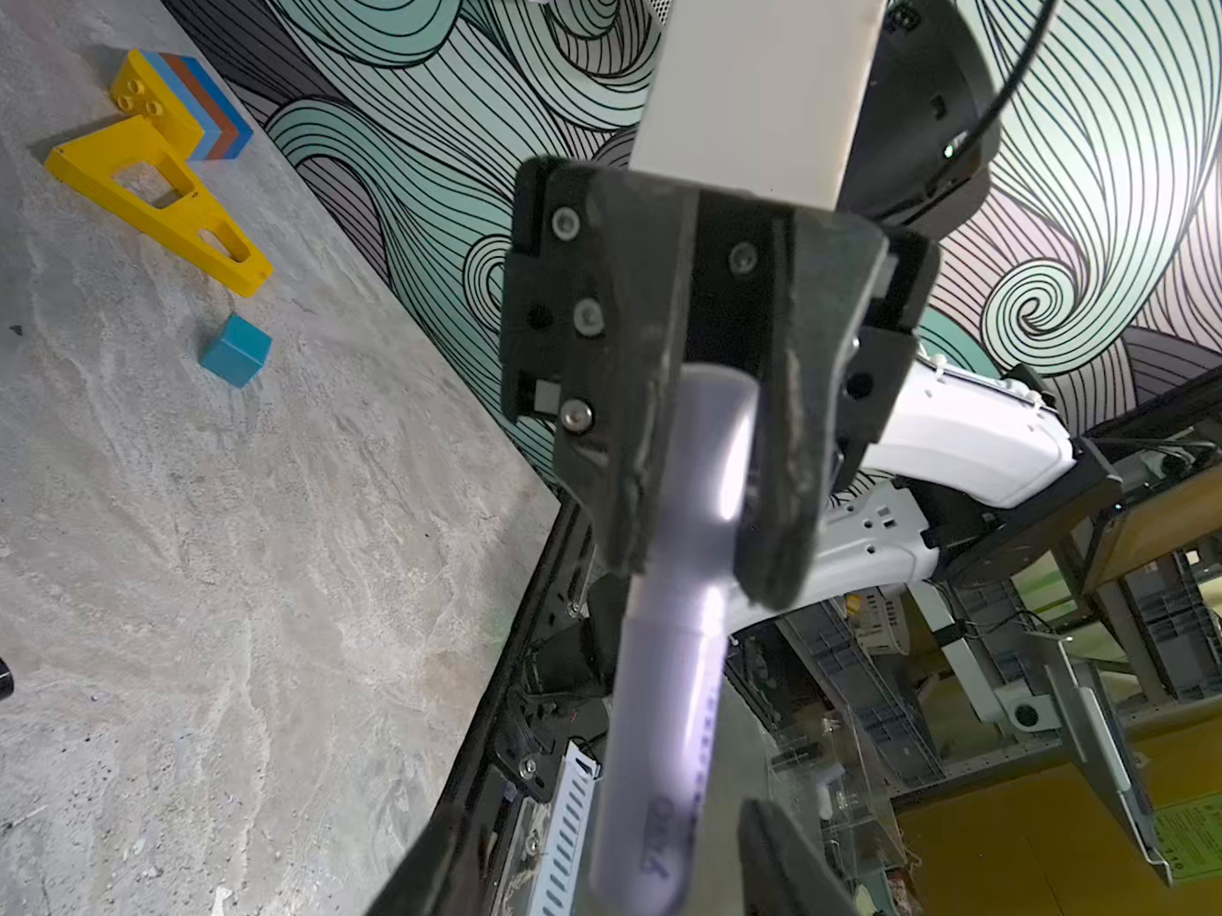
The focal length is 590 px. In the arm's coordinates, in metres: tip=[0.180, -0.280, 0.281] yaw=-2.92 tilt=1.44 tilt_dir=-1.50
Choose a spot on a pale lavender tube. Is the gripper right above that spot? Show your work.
Pale lavender tube: at (658, 757)
Spot straight below the gripper: (610, 833)
Error right in the image: about -0.001 m
Error up in the image: about 0.007 m
Image right, in the arm's axes = (cos(yaw), sin(yaw)) = (cos(-2.92), sin(-2.92)) = (-0.976, -0.220)
Image up, in the arm's axes = (-sin(yaw), cos(yaw)) = (0.220, -0.976)
Move = error right * image right + error up * image up = -0.001 * (-0.976, -0.220) + 0.007 * (0.220, -0.976) = (0.003, -0.007) m
Goal = tip + move = (0.180, -0.280) + (0.003, -0.007) = (0.183, -0.287) m
Distance to move = sqrt(0.003^2 + (-0.007)^2) = 0.008 m
Lined up (within 0.02 m)? 0.008 < 0.02, so yes
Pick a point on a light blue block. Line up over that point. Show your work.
Light blue block: at (236, 357)
Spot straight below the gripper: (610, 833)
Error right in the image: about -0.106 m
Error up in the image: about 0.328 m
Image right, in the arm's axes = (cos(yaw), sin(yaw)) = (cos(-2.92), sin(-2.92)) = (-0.976, -0.220)
Image up, in the arm's axes = (-sin(yaw), cos(yaw)) = (0.220, -0.976)
Move = error right * image right + error up * image up = -0.106 * (-0.976, -0.220) + 0.328 * (0.220, -0.976) = (0.176, -0.297) m
Goal = tip + move = (0.180, -0.280) + (0.176, -0.297) = (0.356, -0.577) m
Distance to move = sqrt(0.176^2 + (-0.297)^2) = 0.345 m
Lined up to begin with (within 0.02 m)? 0.345 >= 0.02, so no
